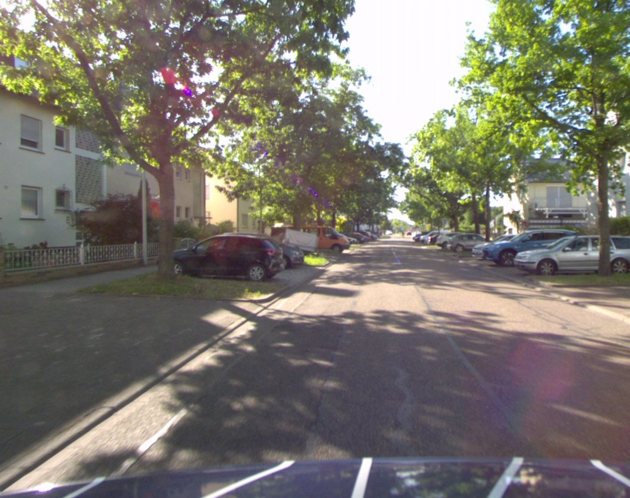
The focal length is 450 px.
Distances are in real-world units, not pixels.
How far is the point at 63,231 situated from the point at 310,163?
1317cm

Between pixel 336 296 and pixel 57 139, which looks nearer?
pixel 336 296

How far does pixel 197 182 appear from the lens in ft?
116

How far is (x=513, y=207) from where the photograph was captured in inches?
1773

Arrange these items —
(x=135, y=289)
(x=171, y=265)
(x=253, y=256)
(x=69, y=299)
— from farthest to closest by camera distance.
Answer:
(x=253, y=256), (x=171, y=265), (x=135, y=289), (x=69, y=299)

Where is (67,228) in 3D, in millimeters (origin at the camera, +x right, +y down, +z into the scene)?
(-10778, -955, 21397)

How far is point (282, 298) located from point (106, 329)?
4812 millimetres

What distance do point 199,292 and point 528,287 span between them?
9.60 m

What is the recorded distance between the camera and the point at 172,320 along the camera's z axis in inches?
350

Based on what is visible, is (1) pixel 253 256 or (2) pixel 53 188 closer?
(1) pixel 253 256

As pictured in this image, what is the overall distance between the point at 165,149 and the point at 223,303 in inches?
171

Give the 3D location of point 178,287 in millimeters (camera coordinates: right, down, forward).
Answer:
(-3466, 994, 12345)

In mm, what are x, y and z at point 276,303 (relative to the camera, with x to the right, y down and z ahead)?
(-836, 1322, 11203)

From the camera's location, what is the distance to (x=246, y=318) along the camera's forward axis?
30.5ft

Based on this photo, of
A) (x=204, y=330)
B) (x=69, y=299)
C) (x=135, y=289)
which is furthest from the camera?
(x=135, y=289)

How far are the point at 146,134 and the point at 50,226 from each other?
37.8 feet

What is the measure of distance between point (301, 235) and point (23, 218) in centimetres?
1458

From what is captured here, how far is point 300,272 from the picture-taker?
18.6 meters

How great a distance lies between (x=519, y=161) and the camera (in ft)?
81.1

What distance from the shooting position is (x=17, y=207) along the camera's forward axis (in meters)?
18.7

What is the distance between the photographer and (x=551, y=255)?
1473 centimetres

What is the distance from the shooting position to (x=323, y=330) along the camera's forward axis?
7.94 metres

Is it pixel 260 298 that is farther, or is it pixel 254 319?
pixel 260 298
